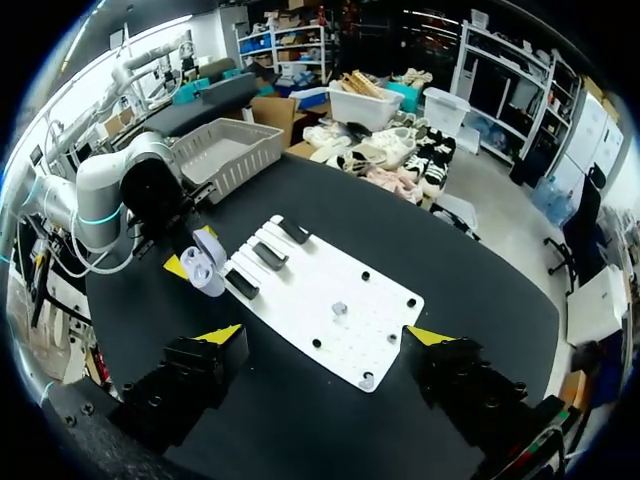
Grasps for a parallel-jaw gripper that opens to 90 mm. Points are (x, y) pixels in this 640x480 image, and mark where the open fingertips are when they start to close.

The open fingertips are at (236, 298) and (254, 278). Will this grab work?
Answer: Yes

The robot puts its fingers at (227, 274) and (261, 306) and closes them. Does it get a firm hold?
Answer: Yes

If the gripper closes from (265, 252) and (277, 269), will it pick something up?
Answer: No

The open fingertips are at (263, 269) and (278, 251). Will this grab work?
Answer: Yes

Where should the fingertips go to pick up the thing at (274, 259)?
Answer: [[263, 271], [281, 251]]

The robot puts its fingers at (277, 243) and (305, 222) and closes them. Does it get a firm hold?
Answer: Yes

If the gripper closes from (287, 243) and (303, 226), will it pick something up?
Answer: Yes

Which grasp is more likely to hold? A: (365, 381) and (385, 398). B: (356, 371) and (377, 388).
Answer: B

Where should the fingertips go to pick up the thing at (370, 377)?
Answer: [[355, 373], [380, 387]]

